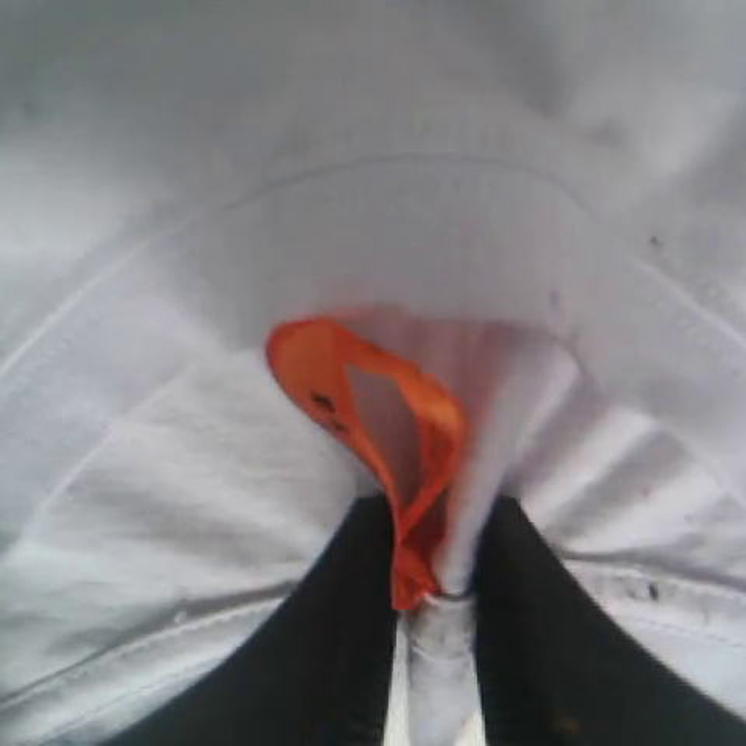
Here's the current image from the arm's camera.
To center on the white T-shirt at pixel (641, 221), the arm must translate right.
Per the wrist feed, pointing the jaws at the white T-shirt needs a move up.
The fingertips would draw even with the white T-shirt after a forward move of 0.008 m.
